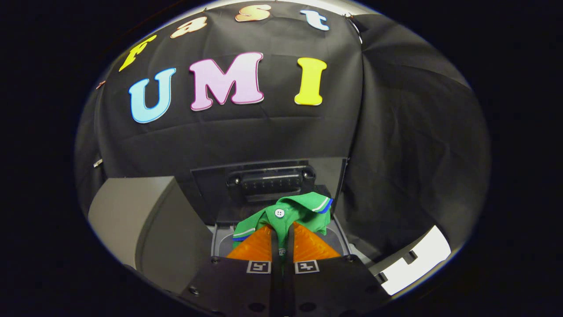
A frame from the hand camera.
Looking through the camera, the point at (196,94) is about 49.6cm away.
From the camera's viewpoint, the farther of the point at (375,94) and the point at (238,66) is the point at (375,94).
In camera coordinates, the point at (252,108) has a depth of 60.8cm.
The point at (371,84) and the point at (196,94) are 90.9cm apart.
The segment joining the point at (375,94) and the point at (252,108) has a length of 66.3cm.
